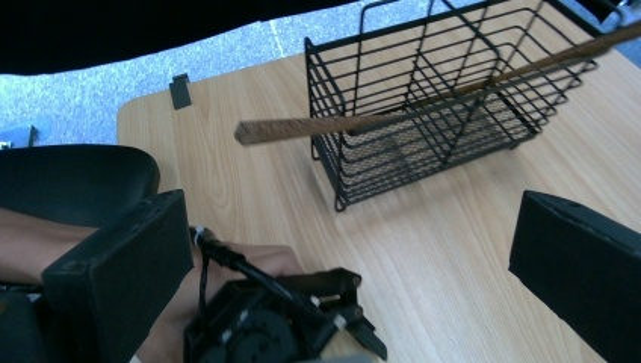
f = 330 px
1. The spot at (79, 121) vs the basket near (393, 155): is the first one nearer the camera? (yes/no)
no
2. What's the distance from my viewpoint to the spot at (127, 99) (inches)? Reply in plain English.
Seen from the camera, the spot at (127, 99) lies at a depth of 50.5 inches.
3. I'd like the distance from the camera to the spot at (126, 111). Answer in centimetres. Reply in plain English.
The spot at (126, 111) appears at a camera distance of 38.6 centimetres.
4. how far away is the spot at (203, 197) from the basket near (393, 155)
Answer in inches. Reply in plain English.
A string stretched from the basket near (393, 155) to the spot at (203, 197) would measure 7.7 inches.
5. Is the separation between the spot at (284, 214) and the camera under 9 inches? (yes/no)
no
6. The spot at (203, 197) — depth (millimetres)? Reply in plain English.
The spot at (203, 197) appears at a camera distance of 324 millimetres.
